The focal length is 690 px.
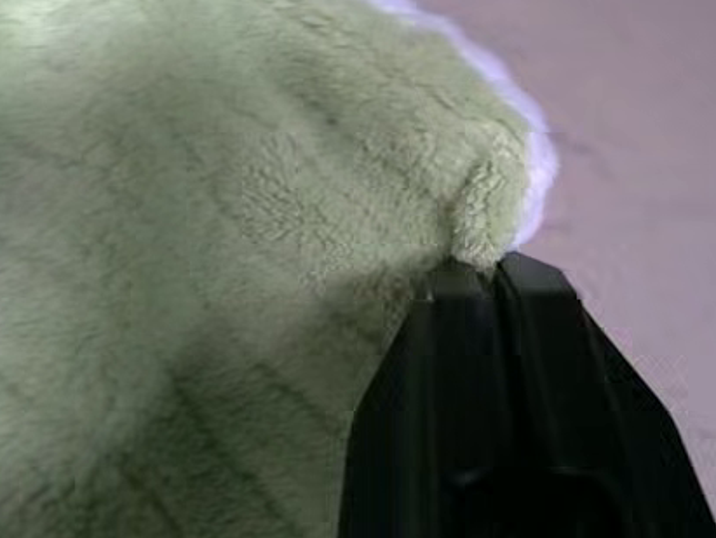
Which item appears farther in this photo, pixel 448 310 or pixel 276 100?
pixel 276 100

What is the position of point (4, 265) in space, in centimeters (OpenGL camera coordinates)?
(-4.6, 0.1, -9.2)

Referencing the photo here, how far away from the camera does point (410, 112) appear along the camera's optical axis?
102 mm

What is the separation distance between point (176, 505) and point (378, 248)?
0.042 m

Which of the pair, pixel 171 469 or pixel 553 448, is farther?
pixel 171 469

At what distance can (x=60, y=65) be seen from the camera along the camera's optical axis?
10.4 cm

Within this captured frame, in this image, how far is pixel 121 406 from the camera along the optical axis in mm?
87

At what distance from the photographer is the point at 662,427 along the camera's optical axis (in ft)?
0.218

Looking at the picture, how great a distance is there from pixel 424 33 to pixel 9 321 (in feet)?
0.238

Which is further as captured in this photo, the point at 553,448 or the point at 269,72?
the point at 269,72

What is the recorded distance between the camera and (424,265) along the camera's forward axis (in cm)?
9.8

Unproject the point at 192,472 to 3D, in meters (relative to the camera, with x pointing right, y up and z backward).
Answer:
(-0.020, -0.025, -0.087)

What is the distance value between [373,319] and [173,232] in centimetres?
3.0

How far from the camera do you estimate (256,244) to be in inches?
3.86

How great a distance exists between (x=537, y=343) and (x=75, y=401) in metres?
0.055

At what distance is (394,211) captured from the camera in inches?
3.92

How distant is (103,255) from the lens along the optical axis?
0.094 metres

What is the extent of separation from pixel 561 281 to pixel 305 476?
0.134ft

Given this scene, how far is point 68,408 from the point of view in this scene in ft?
0.283

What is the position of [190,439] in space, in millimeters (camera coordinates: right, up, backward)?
(-20, -21, -88)
